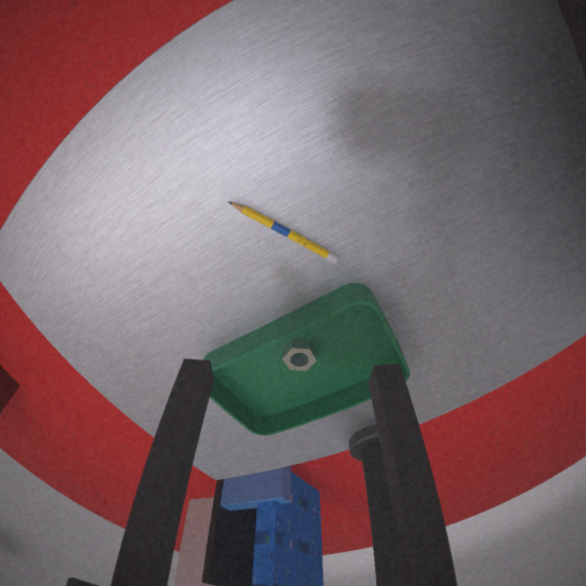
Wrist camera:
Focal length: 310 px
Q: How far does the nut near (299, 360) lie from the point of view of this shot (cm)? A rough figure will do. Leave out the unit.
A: 34
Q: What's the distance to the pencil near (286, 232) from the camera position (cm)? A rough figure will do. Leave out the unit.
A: 27
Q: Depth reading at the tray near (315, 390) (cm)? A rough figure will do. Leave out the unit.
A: 38
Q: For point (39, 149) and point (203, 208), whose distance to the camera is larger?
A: point (39, 149)
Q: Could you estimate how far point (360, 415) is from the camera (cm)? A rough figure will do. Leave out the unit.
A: 41
